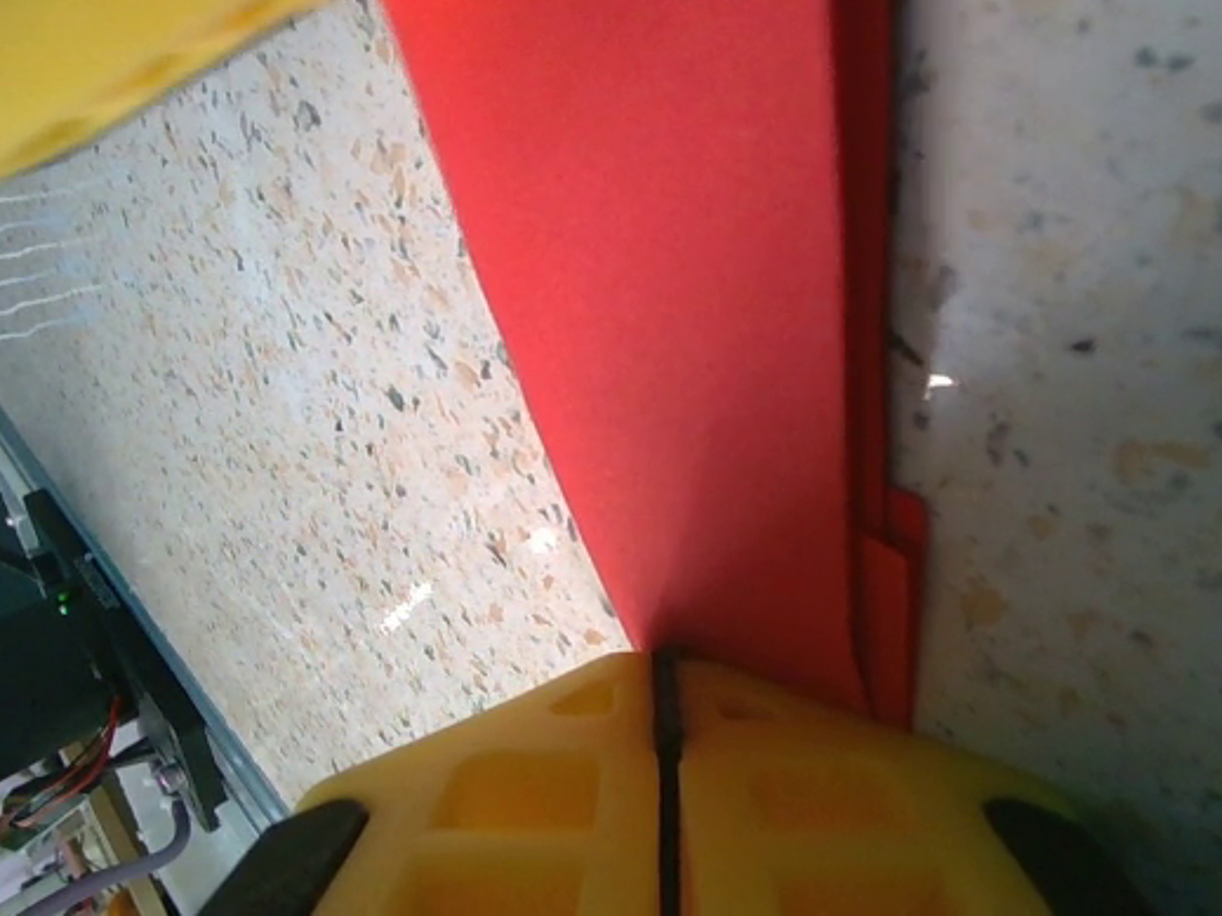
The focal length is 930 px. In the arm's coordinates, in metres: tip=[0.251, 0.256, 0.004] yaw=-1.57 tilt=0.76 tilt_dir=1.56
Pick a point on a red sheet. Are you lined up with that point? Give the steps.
Red sheet: at (643, 20)
Going straight down, the gripper lands at: (685, 693)
Gap right in the picture: about 0.001 m
Gap up in the picture: about 0.065 m
Picture right, in the arm's axes = (cos(yaw), sin(yaw)) = (cos(-1.57), sin(-1.57)) = (0.001, -1.000)
Picture up, in the arm's axes = (-sin(yaw), cos(yaw)) = (1.000, 0.001)
Move = gap right * picture right + gap up * picture up = 0.001 * (0.001, -1.000) + 0.065 * (1.000, 0.001) = (0.065, -0.001) m
Goal = tip + move = (0.251, 0.256) + (0.065, -0.001) = (0.316, 0.255) m
Length of the move = sqrt(0.065^2 + (-0.001)^2) = 0.065 m
Lined up (within 0.02 m)? 0.065 >= 0.02, so no
